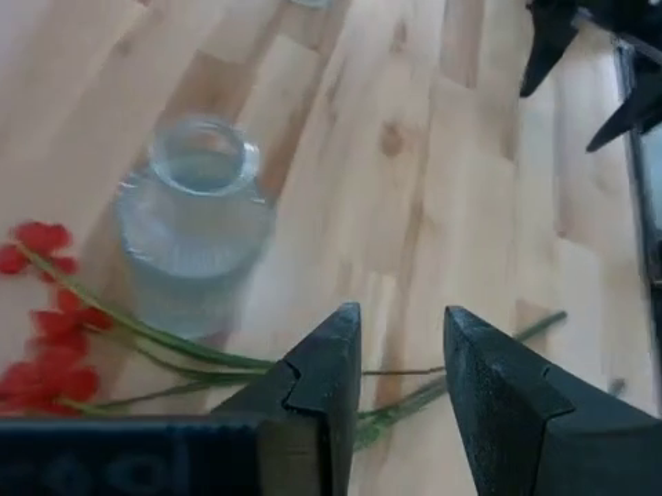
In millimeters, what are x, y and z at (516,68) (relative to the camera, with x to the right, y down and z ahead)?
(185, -180, 432)

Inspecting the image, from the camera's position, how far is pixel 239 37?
1.106 ft

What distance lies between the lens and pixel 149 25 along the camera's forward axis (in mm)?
317

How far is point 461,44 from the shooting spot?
1.376 ft

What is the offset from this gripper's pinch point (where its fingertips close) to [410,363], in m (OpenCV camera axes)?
(0.030, 0.050, 0.161)

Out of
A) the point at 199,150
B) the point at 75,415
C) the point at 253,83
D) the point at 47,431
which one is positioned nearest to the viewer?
the point at 47,431

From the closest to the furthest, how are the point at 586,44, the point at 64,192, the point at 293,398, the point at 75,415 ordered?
the point at 293,398 < the point at 75,415 < the point at 64,192 < the point at 586,44

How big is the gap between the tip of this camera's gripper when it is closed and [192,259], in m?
0.088

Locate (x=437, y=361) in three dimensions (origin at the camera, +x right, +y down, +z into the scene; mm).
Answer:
(67, 71, 275)

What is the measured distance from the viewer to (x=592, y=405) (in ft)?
0.192

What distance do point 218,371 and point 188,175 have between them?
0.424ft

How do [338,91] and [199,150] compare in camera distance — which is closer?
[199,150]

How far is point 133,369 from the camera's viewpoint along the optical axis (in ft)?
0.743

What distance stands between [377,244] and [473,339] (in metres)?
0.216

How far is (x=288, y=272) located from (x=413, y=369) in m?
0.096

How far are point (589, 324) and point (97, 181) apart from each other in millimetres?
347

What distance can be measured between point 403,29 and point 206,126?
318mm

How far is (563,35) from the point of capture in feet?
1.218

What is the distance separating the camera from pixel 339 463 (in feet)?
0.246

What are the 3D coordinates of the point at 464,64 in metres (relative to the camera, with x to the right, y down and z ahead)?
(0.124, -0.172, 0.408)

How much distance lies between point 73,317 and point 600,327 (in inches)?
13.70

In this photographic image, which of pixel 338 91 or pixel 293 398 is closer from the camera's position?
pixel 293 398

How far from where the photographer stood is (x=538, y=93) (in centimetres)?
42.7

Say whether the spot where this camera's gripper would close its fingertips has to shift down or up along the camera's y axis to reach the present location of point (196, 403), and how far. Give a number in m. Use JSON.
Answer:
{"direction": "down", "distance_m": 0.057}

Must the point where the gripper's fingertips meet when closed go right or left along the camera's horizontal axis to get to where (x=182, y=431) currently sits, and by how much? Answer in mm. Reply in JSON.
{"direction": "left", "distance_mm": 31}

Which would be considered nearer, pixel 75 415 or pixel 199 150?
pixel 199 150

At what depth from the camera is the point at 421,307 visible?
288mm
